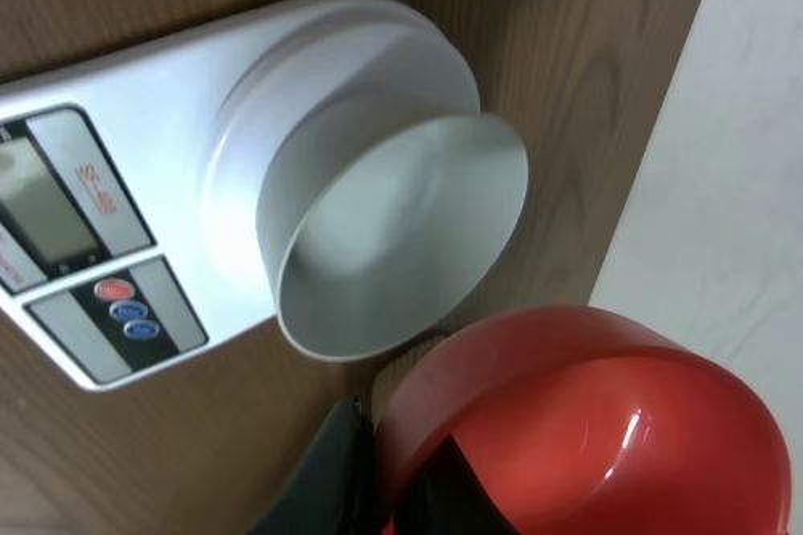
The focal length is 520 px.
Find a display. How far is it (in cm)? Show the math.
Location: (16, 182)
Endpoints: (8, 216), (57, 183)
Size in the image = √((57 - 8)² + (216 - 183)²) = 59 px
True size ≈ 2.0 cm
Depth = focal length × true size / size in the image = 520 × 2.0 / 59 = 17.6 cm
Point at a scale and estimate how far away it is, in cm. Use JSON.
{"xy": [241, 174], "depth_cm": 19.6}
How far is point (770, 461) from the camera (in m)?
0.09
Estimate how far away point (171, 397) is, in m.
0.31
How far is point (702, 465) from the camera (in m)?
0.09
